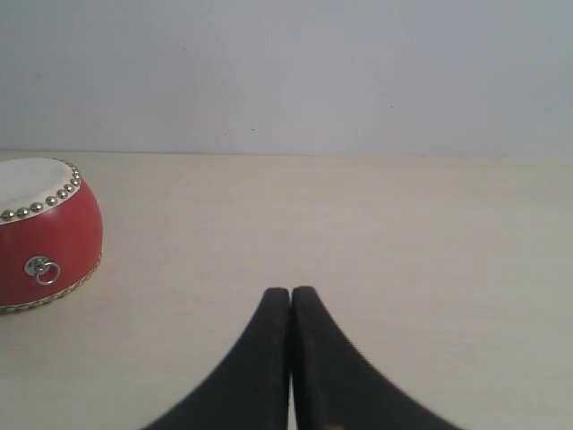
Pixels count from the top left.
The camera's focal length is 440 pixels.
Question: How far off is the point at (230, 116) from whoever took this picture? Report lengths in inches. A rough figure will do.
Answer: 27 inches

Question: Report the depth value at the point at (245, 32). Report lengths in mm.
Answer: 604 millimetres

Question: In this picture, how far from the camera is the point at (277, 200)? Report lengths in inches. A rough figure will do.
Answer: 23 inches

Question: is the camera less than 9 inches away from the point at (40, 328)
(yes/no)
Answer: no

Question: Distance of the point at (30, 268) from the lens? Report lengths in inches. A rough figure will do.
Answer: 15 inches

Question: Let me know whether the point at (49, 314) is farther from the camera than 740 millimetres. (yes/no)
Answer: no

